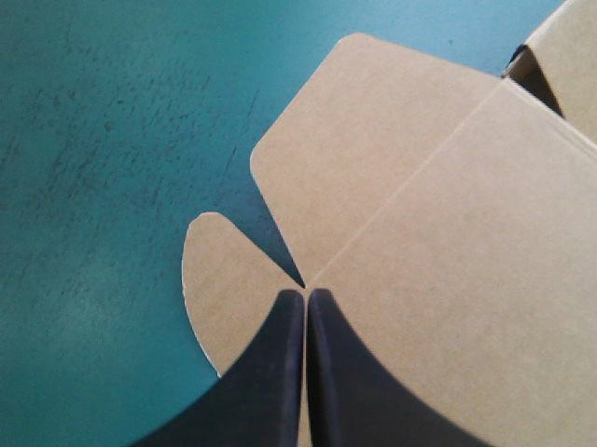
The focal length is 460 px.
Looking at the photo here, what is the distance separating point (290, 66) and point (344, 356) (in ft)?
1.116

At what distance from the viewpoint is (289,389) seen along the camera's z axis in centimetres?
7.5

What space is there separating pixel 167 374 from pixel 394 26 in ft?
1.093

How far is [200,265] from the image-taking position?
364 mm

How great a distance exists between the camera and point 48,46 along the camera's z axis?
17.02 inches

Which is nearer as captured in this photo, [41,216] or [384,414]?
[384,414]

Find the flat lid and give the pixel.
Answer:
(448, 308)

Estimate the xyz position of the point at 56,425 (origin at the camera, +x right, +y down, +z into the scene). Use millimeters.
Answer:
(-184, 171, 355)

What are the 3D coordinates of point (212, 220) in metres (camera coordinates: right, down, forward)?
(-0.068, 0.015, 0.369)

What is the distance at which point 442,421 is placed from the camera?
66 mm

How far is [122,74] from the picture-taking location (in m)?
0.415

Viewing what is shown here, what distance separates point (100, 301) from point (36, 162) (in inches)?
5.44

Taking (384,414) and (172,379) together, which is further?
(172,379)

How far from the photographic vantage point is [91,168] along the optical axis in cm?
39.9

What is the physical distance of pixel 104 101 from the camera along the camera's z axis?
411 mm

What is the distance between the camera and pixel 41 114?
1.368 feet

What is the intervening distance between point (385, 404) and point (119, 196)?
36.0 centimetres
